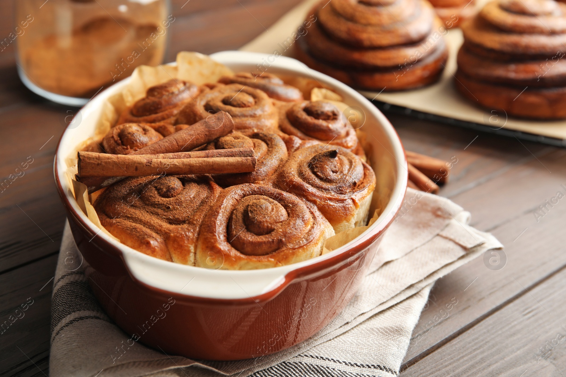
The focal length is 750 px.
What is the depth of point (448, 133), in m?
0.599
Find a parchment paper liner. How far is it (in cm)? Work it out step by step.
Location: (197, 76)
Edges: (102, 112), (369, 148)
Size in pixels = √((369 − 102)² + (148 − 112)²) = 269 px
Physical size ≈ 17.4 cm
Depth = focal length × physical size / size in pixels = 750 × 17.4 / 269 = 48.5 cm
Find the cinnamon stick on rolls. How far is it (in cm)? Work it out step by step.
Location: (174, 144)
Edges: (86, 184), (231, 118)
Size in pixels = √((231 − 86)² + (184 − 118)²) = 159 px
Physical size ≈ 8.9 cm
Depth = focal length × physical size / size in pixels = 750 × 8.9 / 159 = 42.0 cm
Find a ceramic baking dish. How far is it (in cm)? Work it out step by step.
Location: (232, 294)
Edges: (102, 303), (405, 190)
Size in pixels = √((405 − 102)² + (303 − 190)²) = 323 px
Physical size ≈ 16.0 cm
Depth = focal length × physical size / size in pixels = 750 × 16.0 / 323 = 37.2 cm
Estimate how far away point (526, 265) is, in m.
0.472
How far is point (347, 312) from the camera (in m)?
0.421
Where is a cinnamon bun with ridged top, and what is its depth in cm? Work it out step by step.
Location: (260, 230)
Edges: (198, 235), (329, 223)
Size in pixels = √((329 − 198)² + (235 − 223)²) = 132 px
Physical size ≈ 6.6 cm
Depth = focal length × physical size / size in pixels = 750 × 6.6 / 132 = 37.5 cm
